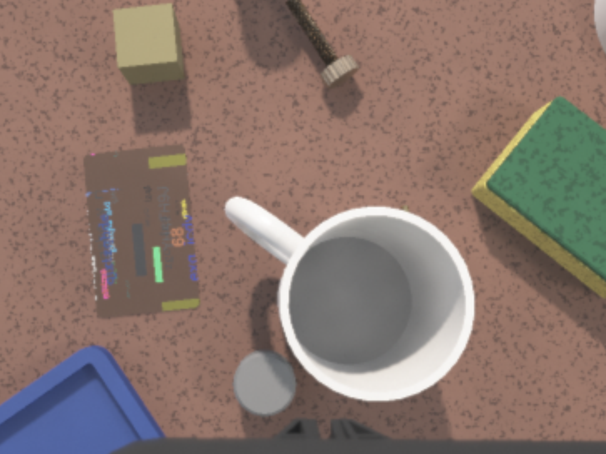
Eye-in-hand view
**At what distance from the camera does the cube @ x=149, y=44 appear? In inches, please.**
13.7

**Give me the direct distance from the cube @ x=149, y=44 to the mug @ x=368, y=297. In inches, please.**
6.6

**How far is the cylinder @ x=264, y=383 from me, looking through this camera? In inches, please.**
13.5

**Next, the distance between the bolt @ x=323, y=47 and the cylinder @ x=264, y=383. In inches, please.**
6.7

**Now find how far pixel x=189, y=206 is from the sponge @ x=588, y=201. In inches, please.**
7.6

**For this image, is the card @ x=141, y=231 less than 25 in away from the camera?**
Yes.

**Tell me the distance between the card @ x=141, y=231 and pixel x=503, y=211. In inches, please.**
7.2

